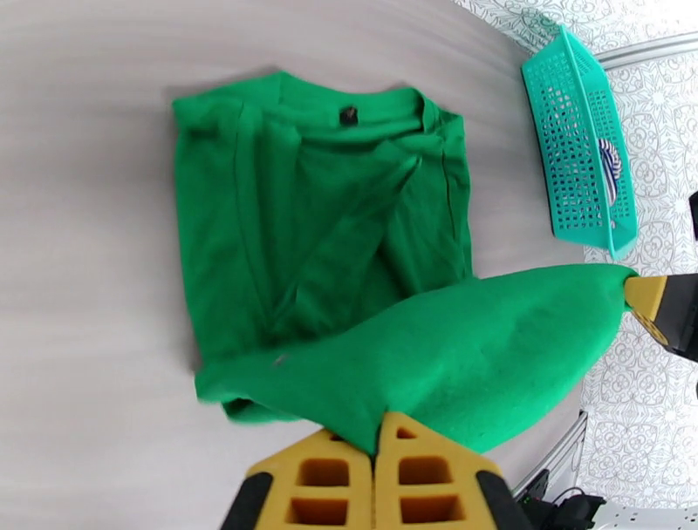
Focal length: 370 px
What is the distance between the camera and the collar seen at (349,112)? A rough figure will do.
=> Around 273 millimeters.
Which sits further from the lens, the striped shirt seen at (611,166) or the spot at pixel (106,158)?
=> The striped shirt seen at (611,166).
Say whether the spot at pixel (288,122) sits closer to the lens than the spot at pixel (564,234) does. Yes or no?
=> Yes.
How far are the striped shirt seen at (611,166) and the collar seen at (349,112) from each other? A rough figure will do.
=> Around 427 millimeters.
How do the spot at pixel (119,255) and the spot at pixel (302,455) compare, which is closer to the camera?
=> The spot at pixel (302,455).
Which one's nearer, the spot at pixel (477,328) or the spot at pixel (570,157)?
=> The spot at pixel (477,328).
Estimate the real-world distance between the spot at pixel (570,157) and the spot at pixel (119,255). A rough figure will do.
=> Around 530 millimeters.
